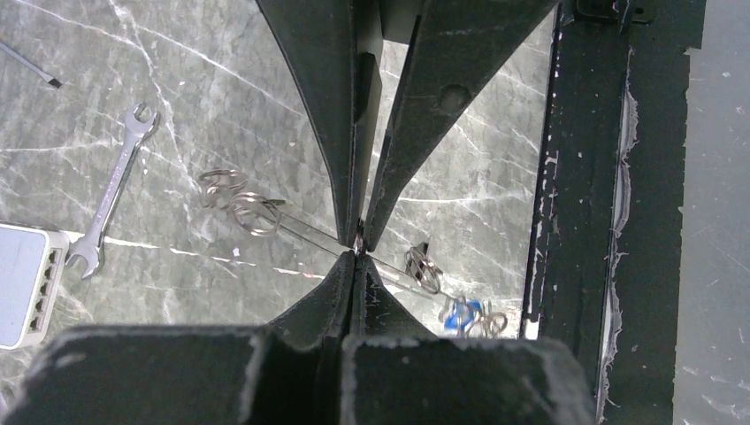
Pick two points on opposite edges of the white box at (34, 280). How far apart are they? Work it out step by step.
True size ~ 10.3 cm
Opposite edges: (34, 228), (34, 343)
Apparent size = 343 - 228 = 115 px
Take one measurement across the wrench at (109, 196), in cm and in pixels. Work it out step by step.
True size ~ 13.9 cm
Opposite edges: (84, 259), (141, 122)
Apparent size = sqrt((141 - 84)**2 + (259 - 122)**2) = 148 px
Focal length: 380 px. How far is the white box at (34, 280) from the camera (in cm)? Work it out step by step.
Depth = focal length * true size / apparent size = 380 * 10.3 / 115 = 34.0 cm
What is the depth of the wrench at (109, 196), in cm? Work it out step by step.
Depth = focal length * true size / apparent size = 380 * 13.9 / 148 = 35.7 cm
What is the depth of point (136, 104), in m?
0.37
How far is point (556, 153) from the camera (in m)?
0.34
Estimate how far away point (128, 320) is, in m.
0.34
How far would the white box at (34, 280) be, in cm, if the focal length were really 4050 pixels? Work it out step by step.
Depth = focal length * true size / apparent size = 4050 * 10.3 / 115 = 362.7 cm
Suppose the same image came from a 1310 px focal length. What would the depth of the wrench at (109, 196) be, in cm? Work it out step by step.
Depth = focal length * true size / apparent size = 1310 * 13.9 / 148 = 123.0 cm
